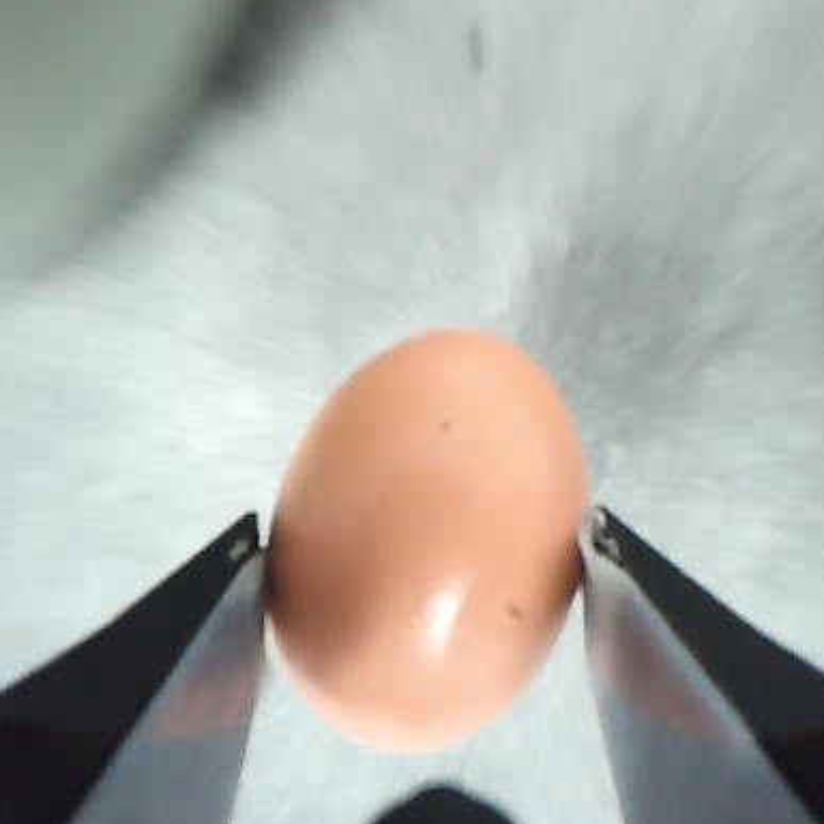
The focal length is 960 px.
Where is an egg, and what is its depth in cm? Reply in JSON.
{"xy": [432, 505], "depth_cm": 11.2}
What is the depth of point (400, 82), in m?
0.195
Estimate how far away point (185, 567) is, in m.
0.110
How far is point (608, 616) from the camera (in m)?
0.112
